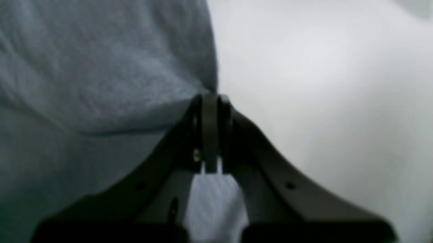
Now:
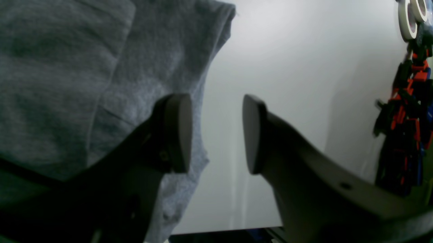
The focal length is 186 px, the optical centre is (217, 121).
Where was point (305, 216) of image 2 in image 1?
on the gripper
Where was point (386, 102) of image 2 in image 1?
out of view
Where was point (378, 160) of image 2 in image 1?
out of view
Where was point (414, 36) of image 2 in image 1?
out of view
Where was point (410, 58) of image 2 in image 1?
out of view
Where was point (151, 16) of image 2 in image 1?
out of view
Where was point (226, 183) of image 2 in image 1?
out of view
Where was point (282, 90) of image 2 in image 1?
out of view
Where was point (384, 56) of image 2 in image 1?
out of view
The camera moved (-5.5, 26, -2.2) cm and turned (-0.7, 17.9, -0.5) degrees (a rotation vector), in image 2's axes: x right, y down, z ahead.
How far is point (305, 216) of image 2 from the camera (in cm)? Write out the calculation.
In image 1: it moves with the camera, so can't triangulate
Estimated depth: about 6.4 cm
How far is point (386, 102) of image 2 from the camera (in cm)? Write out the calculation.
In image 1: out of view, so can't triangulate
Estimated depth: about 47.9 cm
